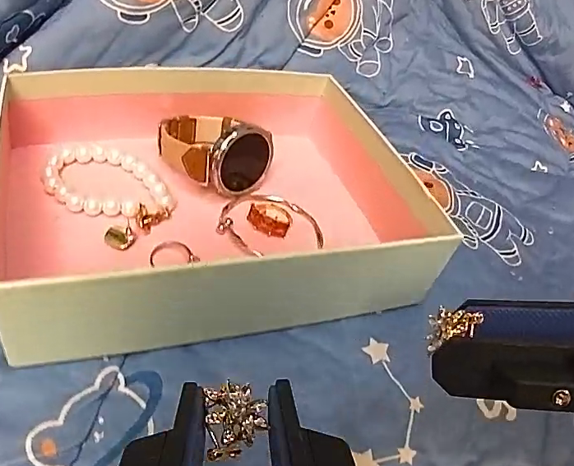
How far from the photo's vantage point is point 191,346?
19.9 cm

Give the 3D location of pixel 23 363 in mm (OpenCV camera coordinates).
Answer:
(-100, 49, 168)

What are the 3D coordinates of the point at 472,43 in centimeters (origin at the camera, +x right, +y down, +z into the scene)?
(18.9, -19.1, 46.0)

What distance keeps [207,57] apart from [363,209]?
0.15 metres

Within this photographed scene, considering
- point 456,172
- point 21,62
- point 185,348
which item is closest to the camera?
point 185,348

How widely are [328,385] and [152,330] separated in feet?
0.25

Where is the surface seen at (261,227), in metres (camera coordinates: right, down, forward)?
(-0.013, -0.003, 0.260)

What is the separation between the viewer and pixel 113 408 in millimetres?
169

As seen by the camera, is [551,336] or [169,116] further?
[169,116]

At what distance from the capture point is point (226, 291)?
183 millimetres

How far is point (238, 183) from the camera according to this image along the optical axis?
0.884 feet

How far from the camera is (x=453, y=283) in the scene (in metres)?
0.27

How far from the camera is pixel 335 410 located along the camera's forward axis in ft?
0.64

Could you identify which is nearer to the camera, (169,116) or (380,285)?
(380,285)

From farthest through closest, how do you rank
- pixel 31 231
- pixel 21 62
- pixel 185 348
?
pixel 21 62 > pixel 31 231 > pixel 185 348

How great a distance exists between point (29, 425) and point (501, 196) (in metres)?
0.33

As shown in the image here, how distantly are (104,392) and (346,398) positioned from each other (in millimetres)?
98

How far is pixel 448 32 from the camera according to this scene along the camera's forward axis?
0.45 meters

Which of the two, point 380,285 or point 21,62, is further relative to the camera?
point 21,62

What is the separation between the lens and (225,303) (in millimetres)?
188

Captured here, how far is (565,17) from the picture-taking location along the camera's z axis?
46.3cm

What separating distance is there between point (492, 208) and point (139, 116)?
0.790 feet

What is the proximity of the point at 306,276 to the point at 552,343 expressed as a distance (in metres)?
0.10
